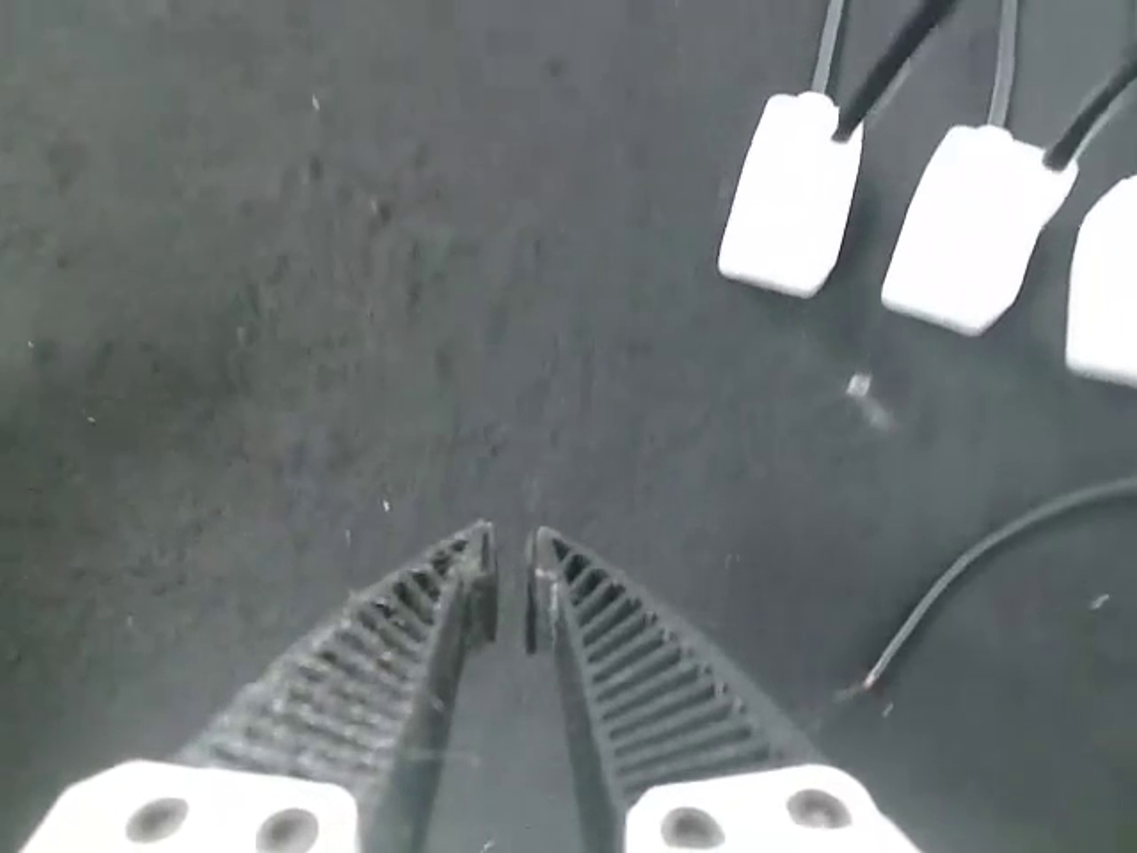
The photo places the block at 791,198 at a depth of 0.23 m.
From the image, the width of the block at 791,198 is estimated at 0.03 m.
